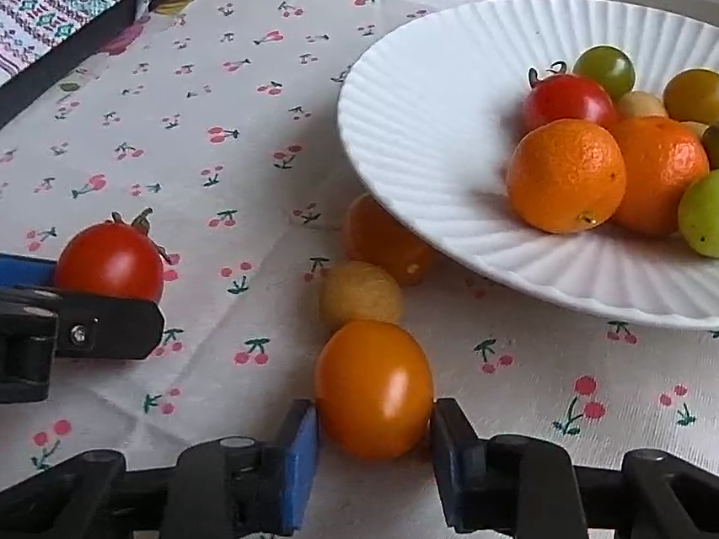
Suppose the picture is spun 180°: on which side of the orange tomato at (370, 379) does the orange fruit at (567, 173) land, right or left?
left
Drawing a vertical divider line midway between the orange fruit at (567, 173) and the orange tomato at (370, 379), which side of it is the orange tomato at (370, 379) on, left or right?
left
